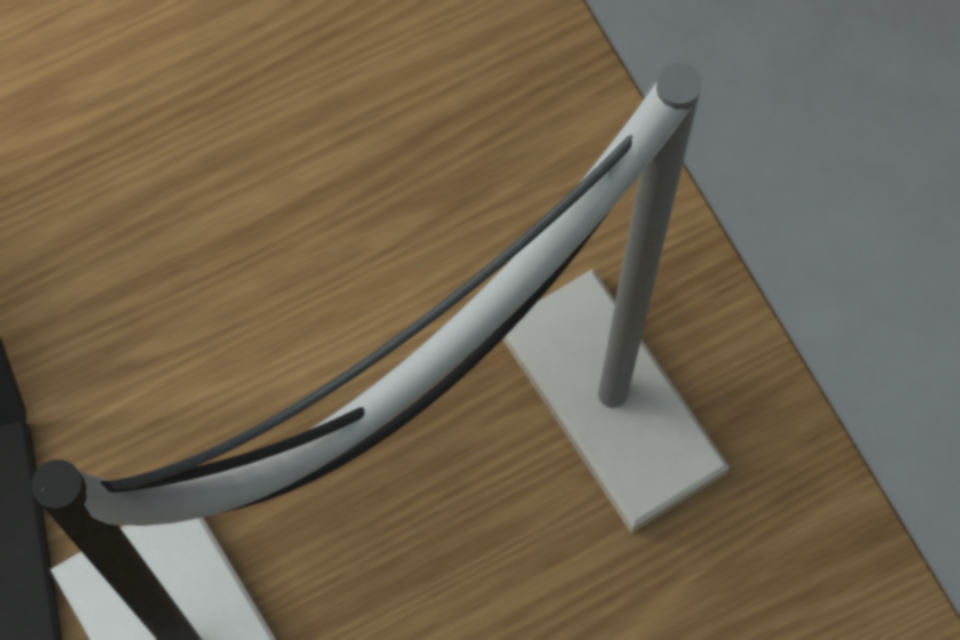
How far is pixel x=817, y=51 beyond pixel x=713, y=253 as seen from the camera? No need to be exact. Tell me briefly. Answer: by 0.90 m
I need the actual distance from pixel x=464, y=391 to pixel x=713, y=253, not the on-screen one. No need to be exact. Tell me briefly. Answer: Close to 0.13 m.
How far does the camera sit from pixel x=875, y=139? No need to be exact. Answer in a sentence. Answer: It's roughly 1.81 m from the lens.
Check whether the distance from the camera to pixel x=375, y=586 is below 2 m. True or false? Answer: True
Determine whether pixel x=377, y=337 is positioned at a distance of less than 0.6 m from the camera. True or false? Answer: False
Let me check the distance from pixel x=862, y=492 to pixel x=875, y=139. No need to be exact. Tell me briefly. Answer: Looks like 0.96 m.
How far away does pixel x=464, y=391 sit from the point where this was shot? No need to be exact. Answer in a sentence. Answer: It's roughly 0.91 m from the lens.
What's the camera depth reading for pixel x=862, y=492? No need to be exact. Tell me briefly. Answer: Roughly 0.90 m from the viewpoint.
